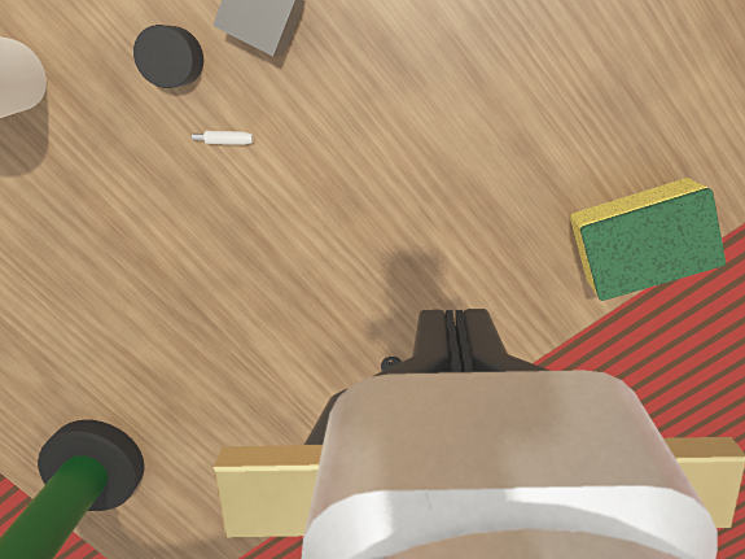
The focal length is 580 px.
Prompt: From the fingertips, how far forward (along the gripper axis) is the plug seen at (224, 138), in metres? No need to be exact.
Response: about 0.30 m

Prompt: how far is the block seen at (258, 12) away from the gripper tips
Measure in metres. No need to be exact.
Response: about 0.31 m

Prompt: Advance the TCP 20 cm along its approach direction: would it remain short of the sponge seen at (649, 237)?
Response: yep

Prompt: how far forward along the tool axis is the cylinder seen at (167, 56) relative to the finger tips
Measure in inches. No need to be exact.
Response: about 11 in

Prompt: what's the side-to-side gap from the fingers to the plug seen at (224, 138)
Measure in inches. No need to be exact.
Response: left: 6 in

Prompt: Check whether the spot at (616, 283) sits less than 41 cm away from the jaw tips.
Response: yep

